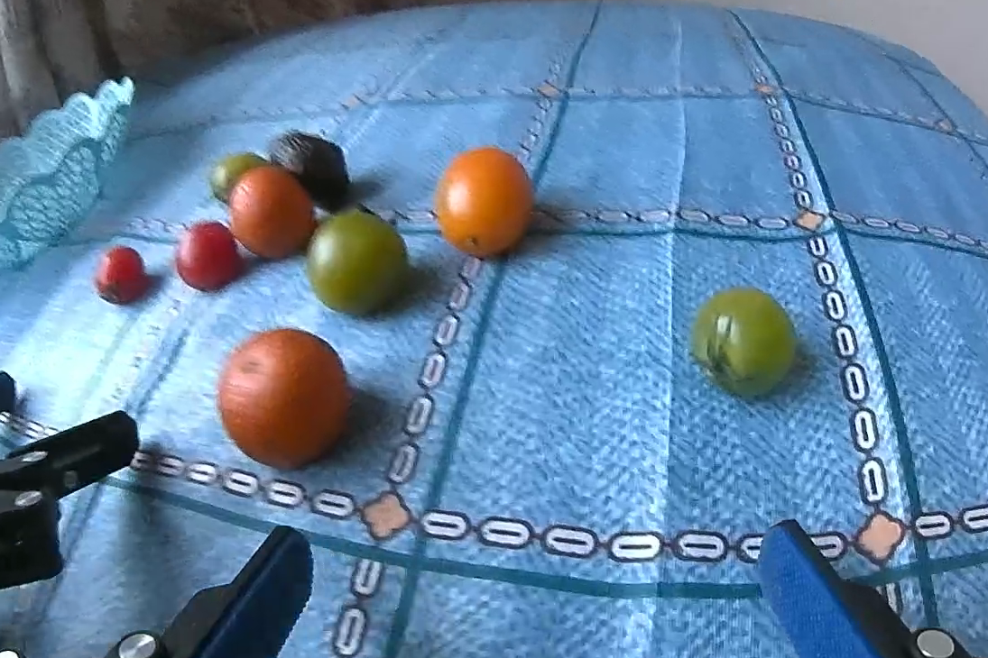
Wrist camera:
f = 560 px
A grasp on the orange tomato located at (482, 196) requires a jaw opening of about 3.4 cm.
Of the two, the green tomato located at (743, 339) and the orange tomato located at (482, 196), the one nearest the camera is the green tomato.
